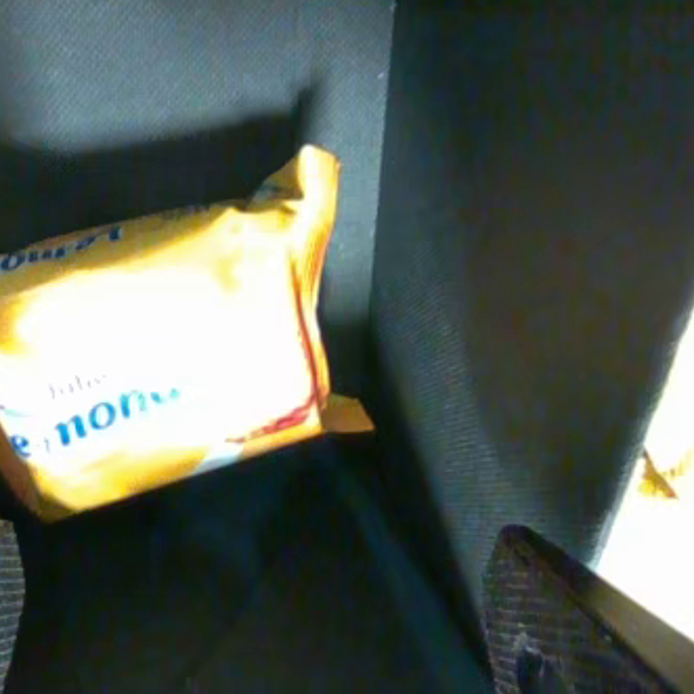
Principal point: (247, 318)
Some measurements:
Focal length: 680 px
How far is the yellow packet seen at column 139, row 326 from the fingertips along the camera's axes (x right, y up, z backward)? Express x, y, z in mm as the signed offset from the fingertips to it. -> -17, 32, -15
